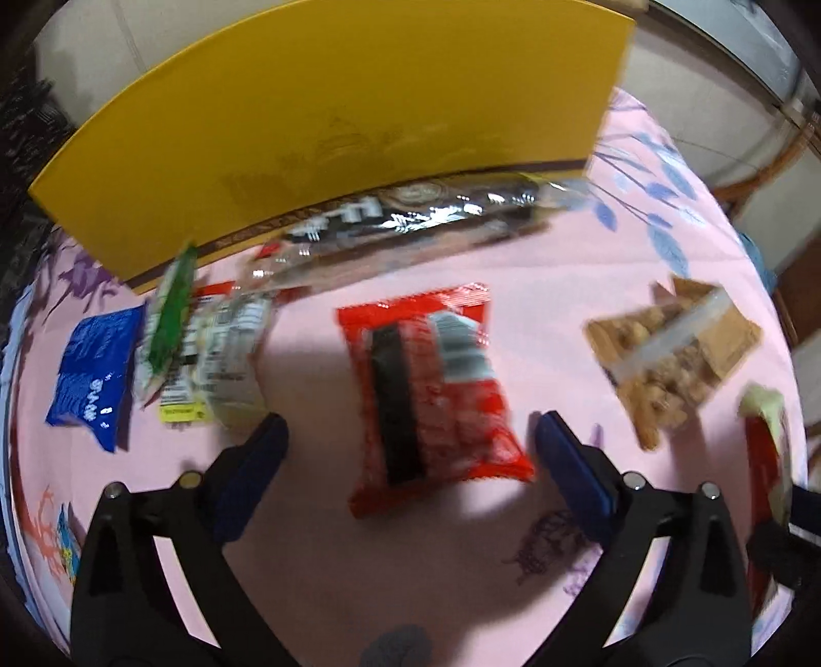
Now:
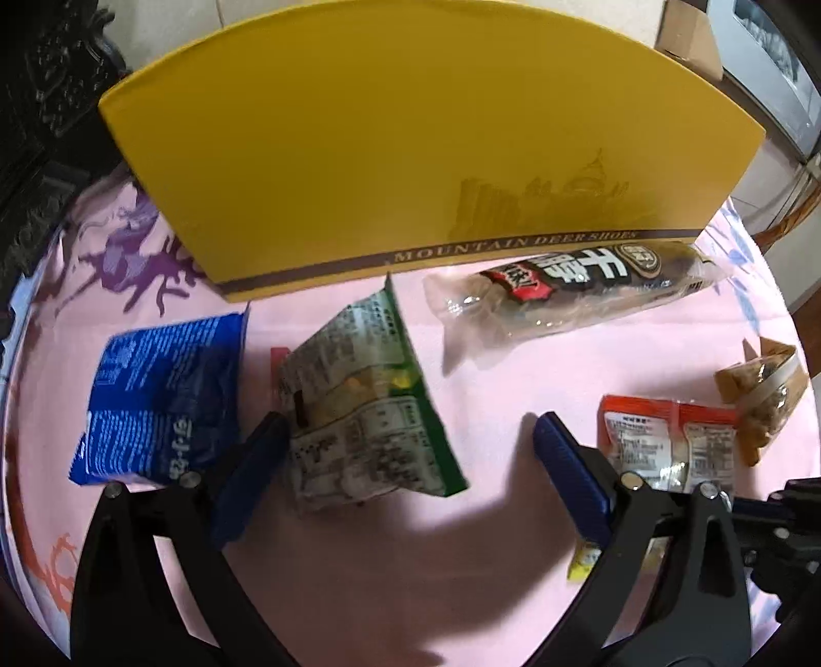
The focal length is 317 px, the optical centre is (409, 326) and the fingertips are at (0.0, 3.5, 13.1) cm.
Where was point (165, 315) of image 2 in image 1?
[105, 308]
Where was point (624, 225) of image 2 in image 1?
[435, 169]
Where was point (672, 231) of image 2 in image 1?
[528, 165]
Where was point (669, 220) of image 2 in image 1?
[519, 154]
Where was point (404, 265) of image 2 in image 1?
[229, 248]
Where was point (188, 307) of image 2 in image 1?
[116, 301]
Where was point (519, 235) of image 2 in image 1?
[305, 206]
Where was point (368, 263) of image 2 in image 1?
[204, 252]
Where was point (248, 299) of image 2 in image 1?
[145, 290]
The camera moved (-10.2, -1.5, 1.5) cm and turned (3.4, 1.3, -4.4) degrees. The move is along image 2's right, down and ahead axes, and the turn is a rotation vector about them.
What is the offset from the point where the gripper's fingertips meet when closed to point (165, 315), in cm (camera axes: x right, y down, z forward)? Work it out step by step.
Same point in image 1: (105, 308)
Lens distortion: too large to triangulate
Depth by eye ≈ 13.8 cm
Right of the camera ≈ -13.7 cm
Down from the camera ≈ -0.6 cm
Offset = (right, down, depth) - fingertips = (-13.7, -0.6, 13.8) - (0.0, 3.5, 13.1) = (-13.7, -4.1, 0.7) cm
Between the fingers? no
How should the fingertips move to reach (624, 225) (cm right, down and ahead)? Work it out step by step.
Same point in image 1: (435, 169)
Lens distortion: too large to triangulate
Depth by eye ≈ 13.7 cm
Right of the camera ≈ 11.7 cm
Down from the camera ≈ -5.5 cm
Offset = (right, down, depth) - fingertips = (11.7, -5.5, 13.7) - (0.0, 3.5, 13.1) = (11.7, -9.0, 0.6) cm
Between the fingers? no
